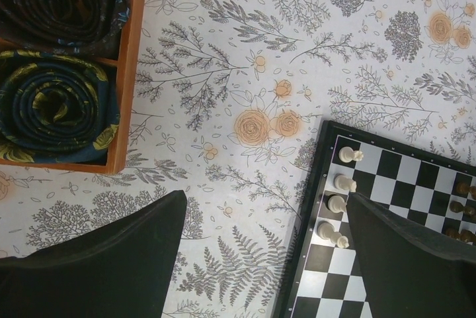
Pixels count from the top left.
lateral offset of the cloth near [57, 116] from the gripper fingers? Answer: 6.5 inches to the left
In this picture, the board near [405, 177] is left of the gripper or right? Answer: Right
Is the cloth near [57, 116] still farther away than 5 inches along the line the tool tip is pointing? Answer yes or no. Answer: No
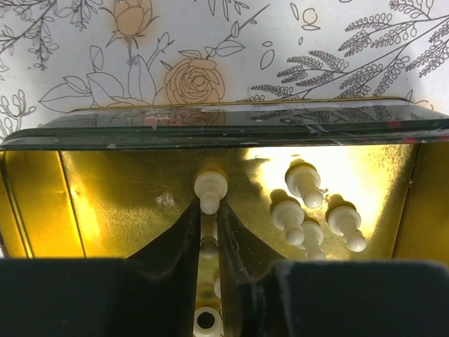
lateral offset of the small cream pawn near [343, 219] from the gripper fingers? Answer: 2.6 inches to the right
